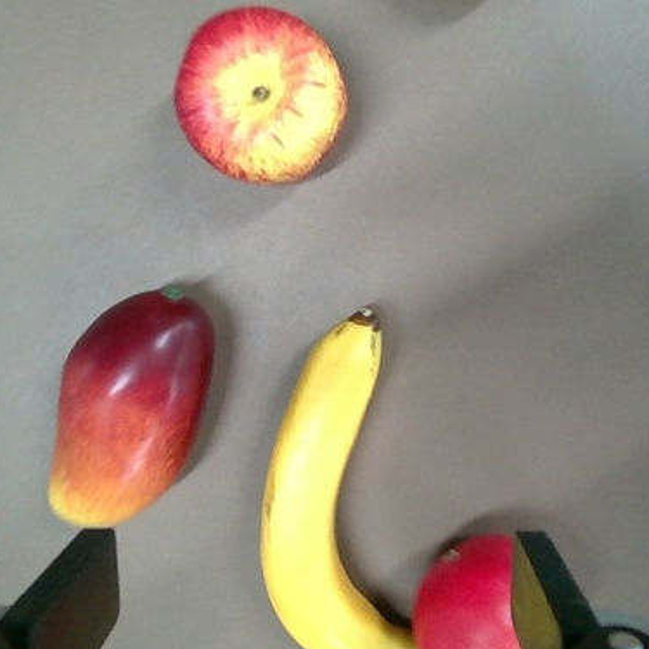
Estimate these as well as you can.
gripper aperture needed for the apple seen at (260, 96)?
Roughly 7.0 centimetres
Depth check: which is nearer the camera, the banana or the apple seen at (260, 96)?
The apple
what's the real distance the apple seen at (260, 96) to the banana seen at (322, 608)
Roughly 24.2 centimetres
